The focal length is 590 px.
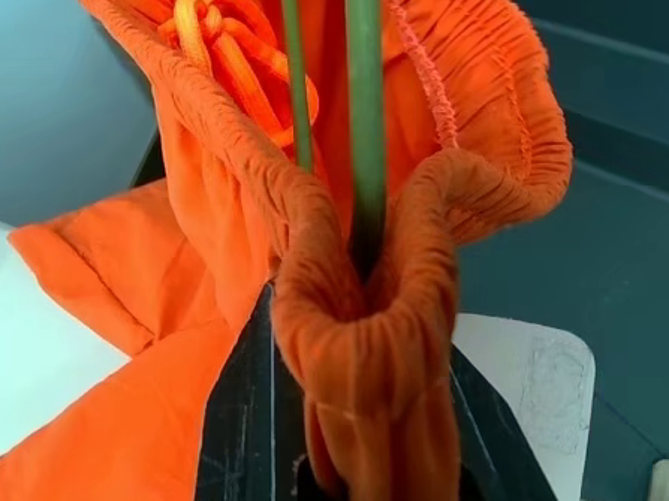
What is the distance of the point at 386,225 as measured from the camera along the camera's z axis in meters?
0.073

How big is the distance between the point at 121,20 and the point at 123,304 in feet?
0.654

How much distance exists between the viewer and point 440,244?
6.6cm

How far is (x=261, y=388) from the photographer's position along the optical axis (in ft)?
0.221

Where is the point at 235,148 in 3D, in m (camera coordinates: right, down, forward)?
(-0.014, -0.014, 0.082)

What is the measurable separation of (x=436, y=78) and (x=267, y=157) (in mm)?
68

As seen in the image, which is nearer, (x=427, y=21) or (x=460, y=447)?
(x=460, y=447)

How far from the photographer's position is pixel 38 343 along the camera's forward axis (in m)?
0.326

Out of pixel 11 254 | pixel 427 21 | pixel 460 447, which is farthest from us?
pixel 11 254

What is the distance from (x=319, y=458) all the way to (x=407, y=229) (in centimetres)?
2.7

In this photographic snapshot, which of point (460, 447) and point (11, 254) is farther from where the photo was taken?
point (11, 254)

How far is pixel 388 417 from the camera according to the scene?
0.200ft

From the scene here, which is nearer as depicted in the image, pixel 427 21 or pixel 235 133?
pixel 235 133

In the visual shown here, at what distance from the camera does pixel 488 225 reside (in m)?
0.089

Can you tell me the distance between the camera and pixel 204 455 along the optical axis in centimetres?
6.2

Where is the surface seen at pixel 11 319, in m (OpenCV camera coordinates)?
(-0.193, 0.041, 0.338)

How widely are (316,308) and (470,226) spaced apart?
0.108ft

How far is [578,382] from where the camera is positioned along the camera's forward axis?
0.900 feet

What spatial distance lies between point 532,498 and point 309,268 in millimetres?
34

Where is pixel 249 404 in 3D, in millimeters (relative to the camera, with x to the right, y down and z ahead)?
(-10, 17, 66)

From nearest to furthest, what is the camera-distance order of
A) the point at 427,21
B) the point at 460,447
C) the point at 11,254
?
the point at 460,447, the point at 427,21, the point at 11,254

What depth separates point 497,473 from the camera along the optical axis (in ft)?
0.213
